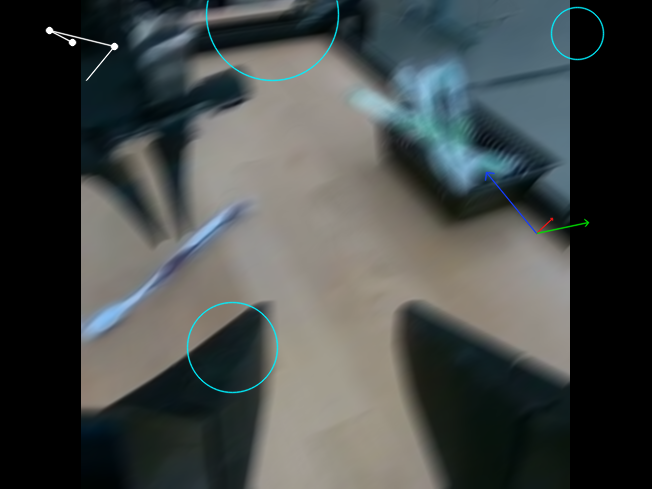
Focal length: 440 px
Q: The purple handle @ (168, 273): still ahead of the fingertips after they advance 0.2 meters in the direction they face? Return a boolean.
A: true
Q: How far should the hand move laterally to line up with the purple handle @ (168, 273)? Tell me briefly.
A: From here, 0.116 meters left.
